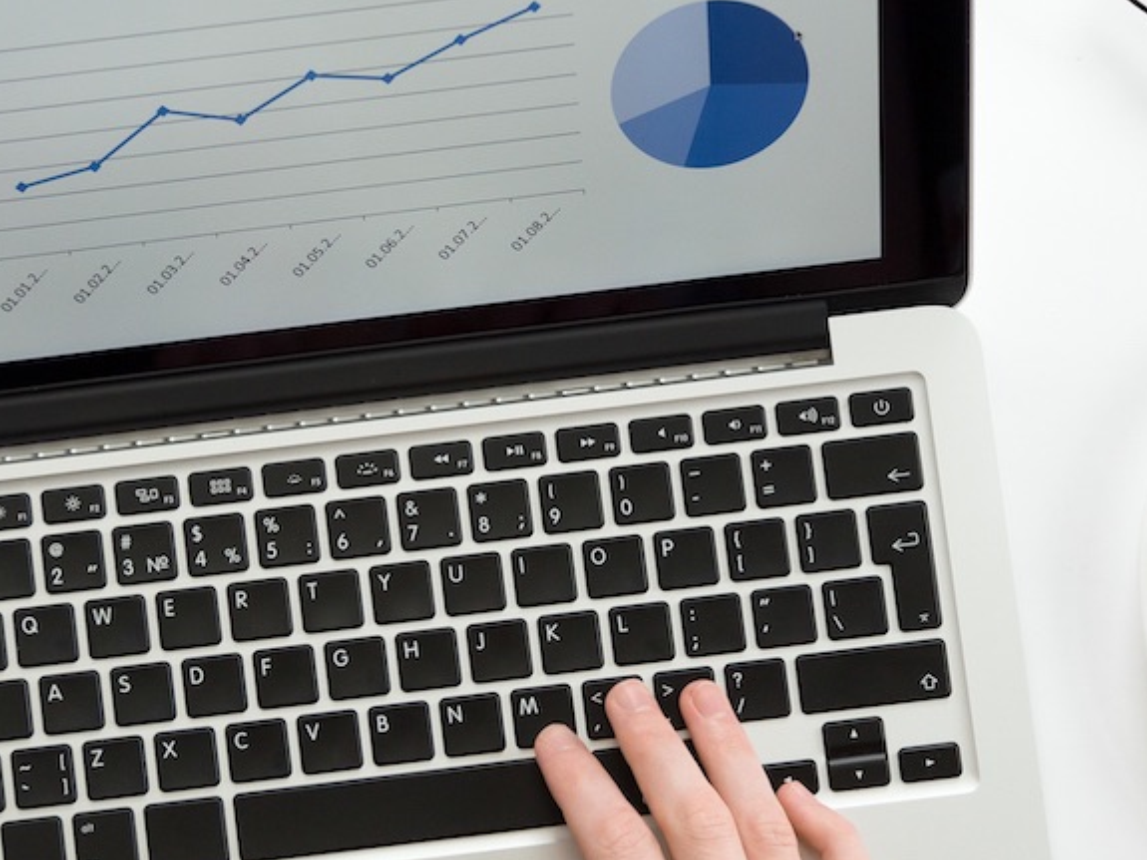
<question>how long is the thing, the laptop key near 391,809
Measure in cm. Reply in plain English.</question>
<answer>At its longest, the laptop key near 391,809 measures roughly 8.1 cm.</answer>
